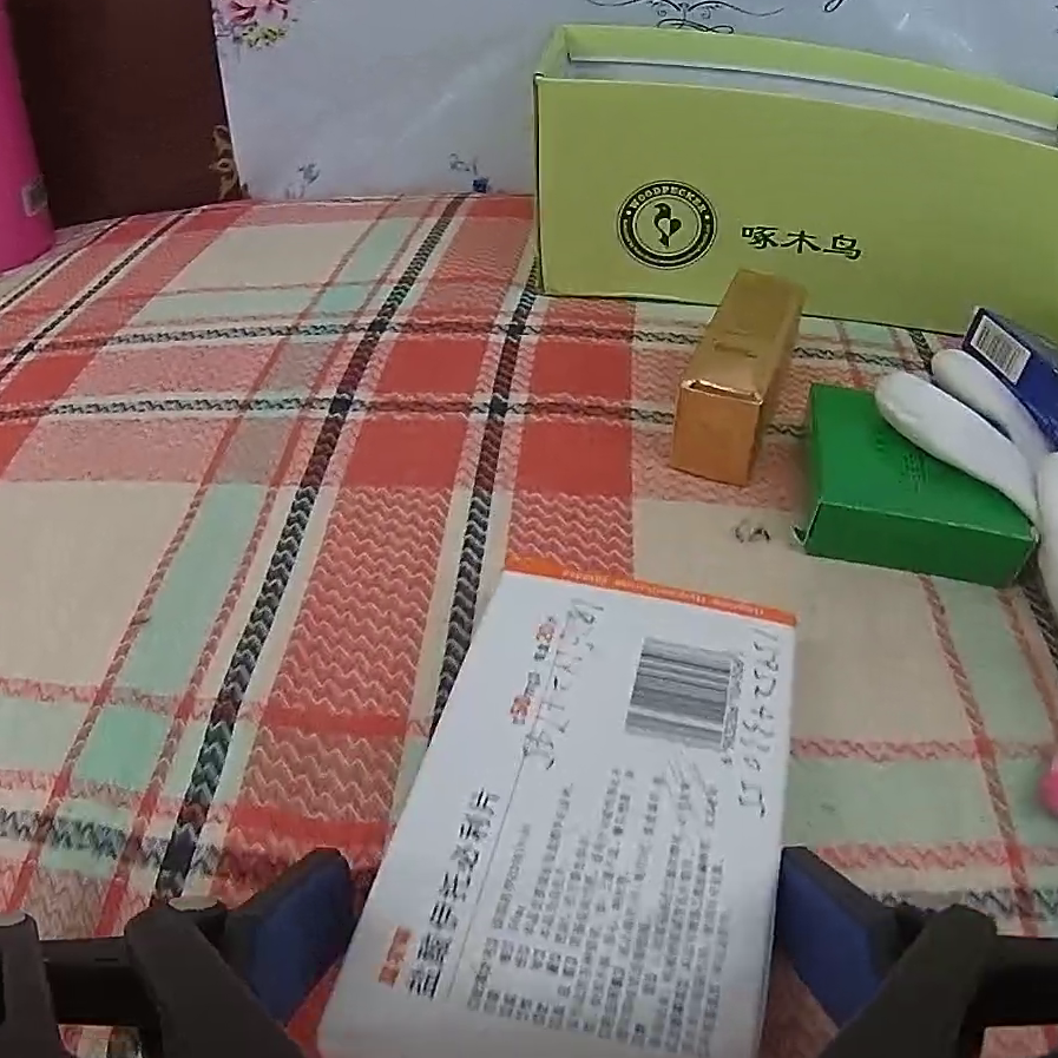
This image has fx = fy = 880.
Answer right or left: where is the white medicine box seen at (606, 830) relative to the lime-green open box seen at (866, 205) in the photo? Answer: left
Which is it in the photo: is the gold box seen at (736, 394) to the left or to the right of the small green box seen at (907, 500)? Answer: left
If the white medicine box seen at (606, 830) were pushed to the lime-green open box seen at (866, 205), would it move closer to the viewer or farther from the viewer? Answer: farther
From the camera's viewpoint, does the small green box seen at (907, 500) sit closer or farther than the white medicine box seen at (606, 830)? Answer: farther
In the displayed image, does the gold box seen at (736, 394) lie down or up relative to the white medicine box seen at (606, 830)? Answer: up
